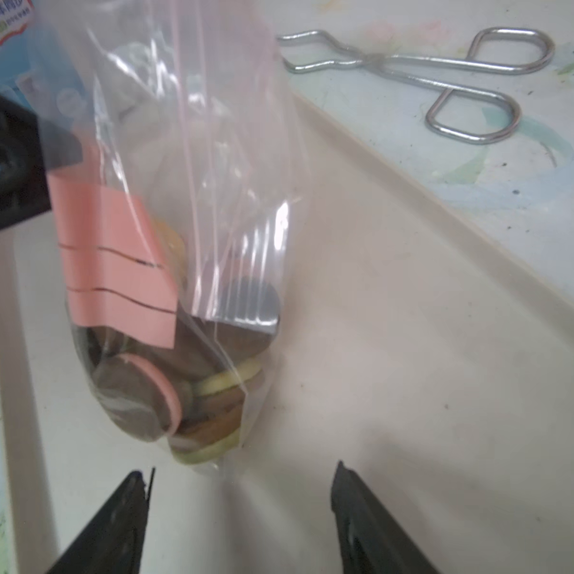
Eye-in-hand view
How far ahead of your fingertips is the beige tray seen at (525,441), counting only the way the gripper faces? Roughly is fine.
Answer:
2 cm along the approach axis.
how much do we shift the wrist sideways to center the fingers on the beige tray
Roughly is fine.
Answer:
10 cm right or so.
